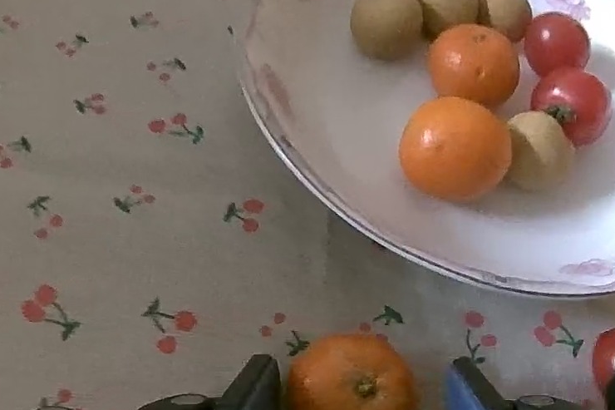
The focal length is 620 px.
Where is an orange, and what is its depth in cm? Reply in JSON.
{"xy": [453, 142], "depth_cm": 18.4}
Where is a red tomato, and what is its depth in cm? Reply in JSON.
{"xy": [573, 96], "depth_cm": 20.8}
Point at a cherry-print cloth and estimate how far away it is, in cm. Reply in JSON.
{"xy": [1, 187], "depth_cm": 17.7}
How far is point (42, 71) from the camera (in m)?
0.203
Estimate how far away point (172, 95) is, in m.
0.211
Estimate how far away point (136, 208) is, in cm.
18.6
